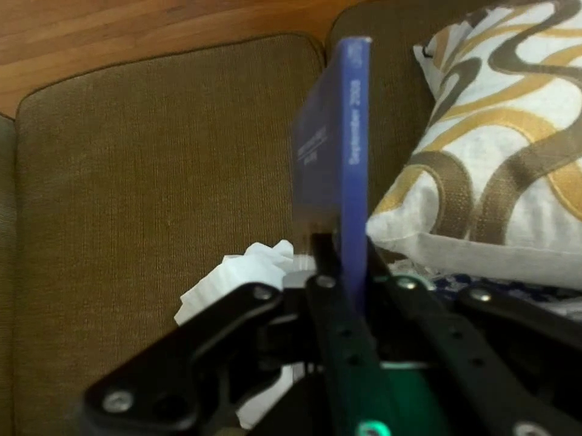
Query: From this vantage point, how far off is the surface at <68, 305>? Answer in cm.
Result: 67.9
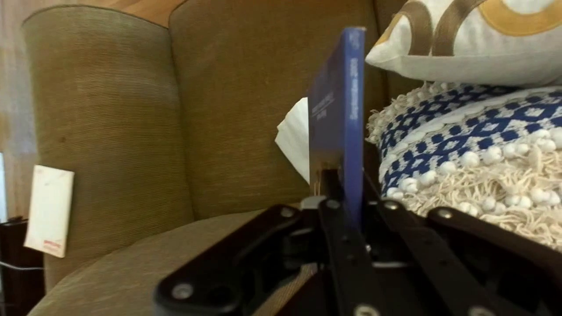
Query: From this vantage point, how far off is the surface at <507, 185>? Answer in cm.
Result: 27.9
